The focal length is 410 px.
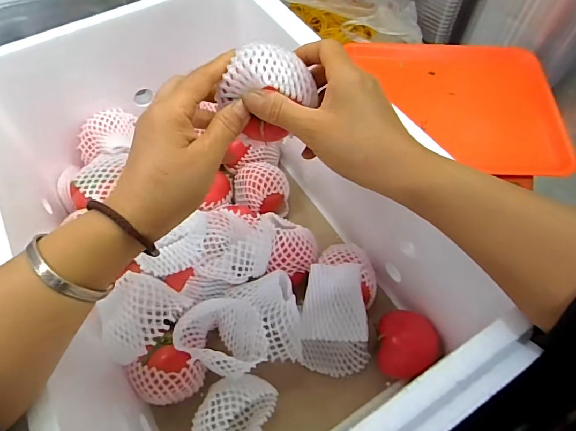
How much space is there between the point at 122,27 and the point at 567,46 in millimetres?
632

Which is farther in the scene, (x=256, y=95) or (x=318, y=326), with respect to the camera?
(x=318, y=326)

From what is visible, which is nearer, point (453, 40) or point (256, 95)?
point (256, 95)

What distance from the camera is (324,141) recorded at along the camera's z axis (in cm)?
26.5

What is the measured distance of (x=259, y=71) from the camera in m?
0.277

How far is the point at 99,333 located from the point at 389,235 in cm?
30.3

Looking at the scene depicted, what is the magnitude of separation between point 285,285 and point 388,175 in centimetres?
21.2

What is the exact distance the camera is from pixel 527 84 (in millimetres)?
577

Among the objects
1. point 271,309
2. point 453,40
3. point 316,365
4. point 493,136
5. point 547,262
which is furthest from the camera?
point 453,40

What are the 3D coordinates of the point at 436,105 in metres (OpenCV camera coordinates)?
(0.220, -0.164, 0.602)

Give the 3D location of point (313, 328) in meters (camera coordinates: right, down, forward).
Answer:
(0.026, 0.118, 0.437)

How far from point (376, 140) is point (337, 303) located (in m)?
0.231

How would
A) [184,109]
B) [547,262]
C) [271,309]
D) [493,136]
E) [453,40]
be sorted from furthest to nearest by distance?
[453,40]
[493,136]
[271,309]
[184,109]
[547,262]

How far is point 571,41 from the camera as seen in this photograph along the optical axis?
0.600 meters

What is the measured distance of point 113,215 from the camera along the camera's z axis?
0.820 ft

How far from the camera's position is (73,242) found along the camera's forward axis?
0.794 feet

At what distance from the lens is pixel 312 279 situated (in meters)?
0.446

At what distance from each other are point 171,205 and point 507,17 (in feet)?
2.093

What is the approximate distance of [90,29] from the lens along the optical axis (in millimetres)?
459

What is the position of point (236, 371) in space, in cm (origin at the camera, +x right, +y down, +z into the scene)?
(-5.2, 15.6, 41.8)

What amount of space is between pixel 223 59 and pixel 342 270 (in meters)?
0.254

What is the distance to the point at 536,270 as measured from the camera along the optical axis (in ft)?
0.765

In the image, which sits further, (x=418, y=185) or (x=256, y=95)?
(x=256, y=95)
